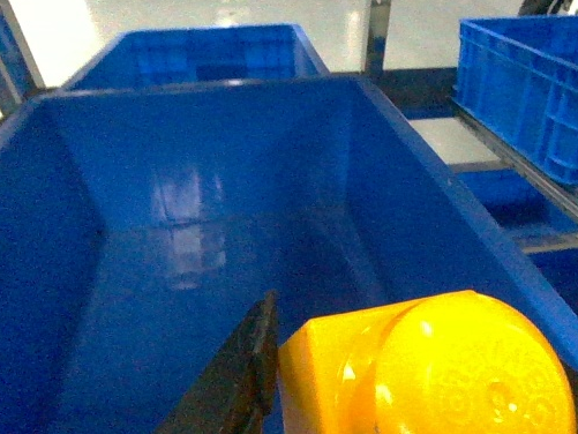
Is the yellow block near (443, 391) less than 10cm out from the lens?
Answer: yes
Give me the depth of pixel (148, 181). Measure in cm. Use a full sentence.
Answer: The distance between the lens and pixel (148, 181) is 56.1cm.
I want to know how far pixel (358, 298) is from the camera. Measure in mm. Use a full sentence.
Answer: Seen from the camera, pixel (358, 298) lies at a depth of 476mm.
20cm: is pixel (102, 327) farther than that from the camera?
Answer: yes
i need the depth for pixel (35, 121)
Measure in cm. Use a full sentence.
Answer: Looking through the camera, pixel (35, 121) is about 47.0cm away.
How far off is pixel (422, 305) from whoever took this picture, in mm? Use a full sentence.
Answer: The z-distance from the camera to pixel (422, 305) is 69mm.
